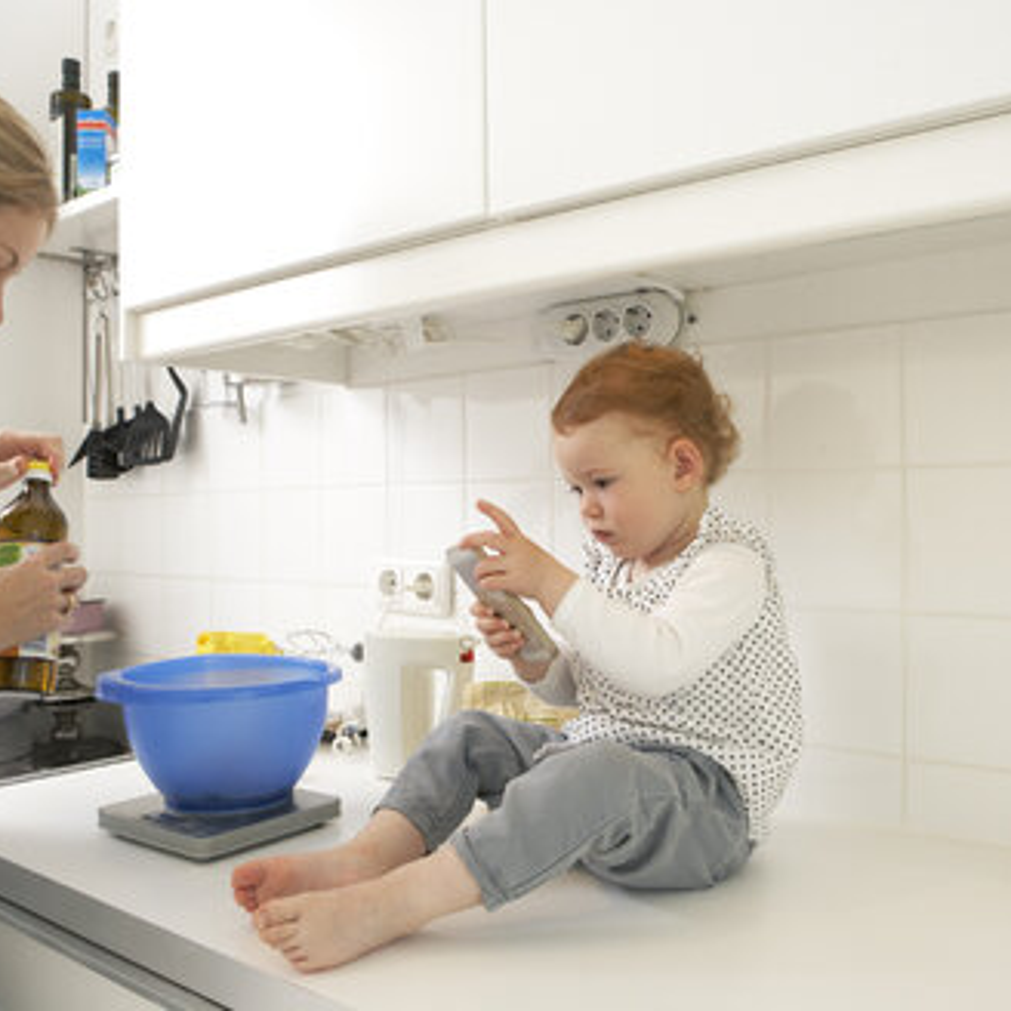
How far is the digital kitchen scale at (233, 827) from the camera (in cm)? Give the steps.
Edges: (98, 824), (338, 816)
Actual size ≈ 23.8 cm
Size in pixels = √((338 − 98)² + (824 − 816)²) = 240 px
Focal length ≈ 950 px
Distance from the camera = focal length × actual size / size in pixels = 950 × 23.8 / 240 = 94.2 cm
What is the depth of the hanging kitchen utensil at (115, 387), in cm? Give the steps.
Edges: (117, 331), (116, 477)
Actual size ≈ 28.2 cm
Size in pixels = √((117 − 116)² + (477 − 331)²) = 146 px
Distance from the camera = focal length × actual size / size in pixels = 950 × 28.2 / 146 = 183.5 cm
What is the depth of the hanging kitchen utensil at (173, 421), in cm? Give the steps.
Edges: (173, 366), (164, 462)
Actual size ≈ 17.7 cm
Size in pixels = √((173 − 164)² + (462 − 366)²) = 96 px
Distance from the camera = focal length × actual size / size in pixels = 950 × 17.7 / 96 = 175.2 cm
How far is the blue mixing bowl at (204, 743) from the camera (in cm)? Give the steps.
Edges: (96, 682), (337, 681)
Actual size ≈ 23.8 cm
Size in pixels = √((337 − 96)² + (682 − 681)²) = 241 px
Distance from the camera = focal length × actual size / size in pixels = 950 × 23.8 / 241 = 93.8 cm
